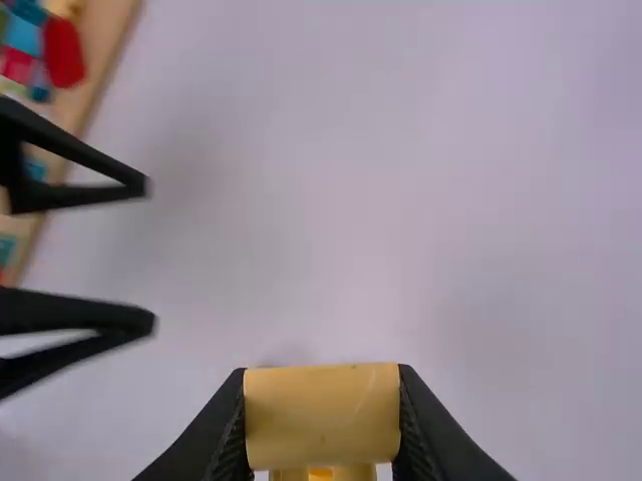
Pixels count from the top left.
### How much farther from the camera is the spot at pixel [504, 329] than the yellow block at [322, 415] (m)? Format: JSON
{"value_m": 0.165}

### Which lies at the greater depth: the spot at pixel [230, 212] or the spot at pixel [393, 279]? Format: JSON
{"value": "spot at pixel [230, 212]"}

### What's the range from the camera to the spot at pixel [280, 263] (m)? Format: JSON
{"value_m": 0.313}

### how far between the spot at pixel [26, 312] and the yellow block at [322, 415]
(Unit: m) Format: JSON
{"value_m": 0.113}

### In this picture, how far from the camera is the spot at pixel [455, 293] (m)? Format: JSON
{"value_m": 0.261}

### How far is the spot at pixel [409, 440] from where the picture was taken (m)? Format: JSON
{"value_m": 0.073}

